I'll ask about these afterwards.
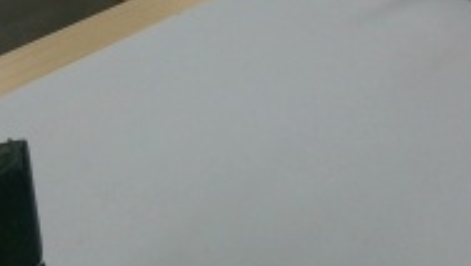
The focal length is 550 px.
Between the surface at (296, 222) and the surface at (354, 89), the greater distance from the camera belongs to the surface at (354, 89).
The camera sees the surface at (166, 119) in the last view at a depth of 0.345 meters.
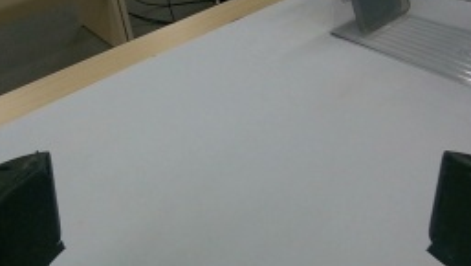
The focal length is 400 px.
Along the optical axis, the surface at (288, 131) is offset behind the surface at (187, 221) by 0.065 meters.
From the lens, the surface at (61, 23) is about 2.221 meters away.
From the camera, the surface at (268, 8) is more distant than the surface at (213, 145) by 0.204 meters.
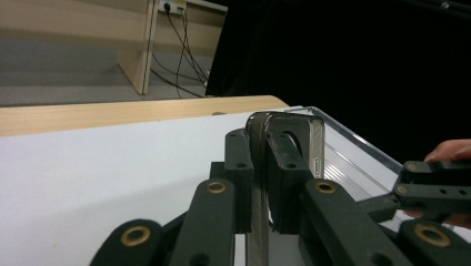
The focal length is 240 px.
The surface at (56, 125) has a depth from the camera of 0.343 meters.
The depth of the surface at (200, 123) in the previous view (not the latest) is 0.345 meters.
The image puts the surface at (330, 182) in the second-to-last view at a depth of 0.284 meters.
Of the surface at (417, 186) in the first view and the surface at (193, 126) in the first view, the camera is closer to the surface at (417, 186) in the first view.
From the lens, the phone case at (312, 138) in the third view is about 0.143 meters away.
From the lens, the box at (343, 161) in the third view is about 0.404 meters away.
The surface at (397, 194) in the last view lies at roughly 0.164 meters from the camera.
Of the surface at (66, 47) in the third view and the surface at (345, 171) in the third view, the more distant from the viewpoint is the surface at (66, 47) in the third view.
